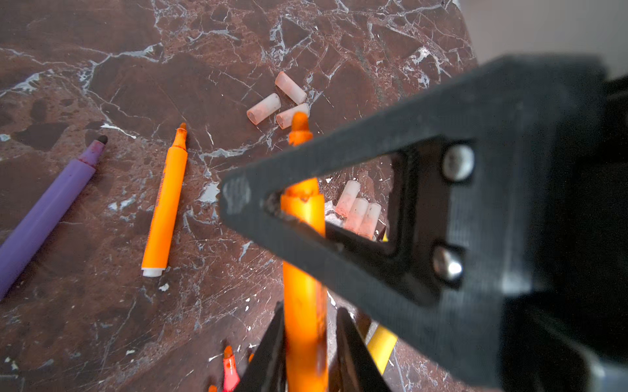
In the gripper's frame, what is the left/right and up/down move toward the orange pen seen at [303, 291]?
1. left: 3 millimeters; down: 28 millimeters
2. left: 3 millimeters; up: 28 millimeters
2. left: 3 millimeters; up: 28 millimeters
